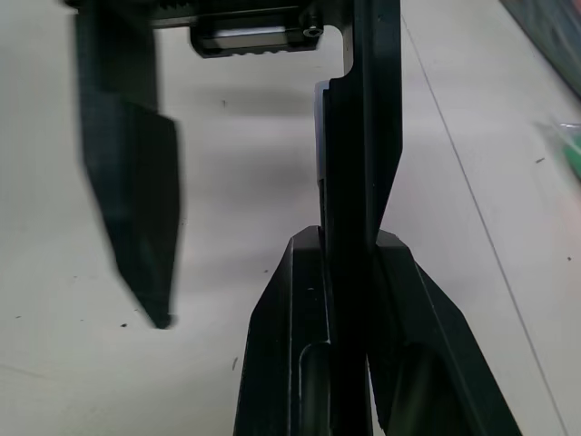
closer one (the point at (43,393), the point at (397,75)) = point at (397,75)
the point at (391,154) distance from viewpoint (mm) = 76
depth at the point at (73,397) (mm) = 138
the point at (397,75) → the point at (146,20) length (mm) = 65
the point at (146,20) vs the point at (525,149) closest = point at (146,20)
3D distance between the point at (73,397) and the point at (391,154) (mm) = 149
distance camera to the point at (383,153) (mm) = 76
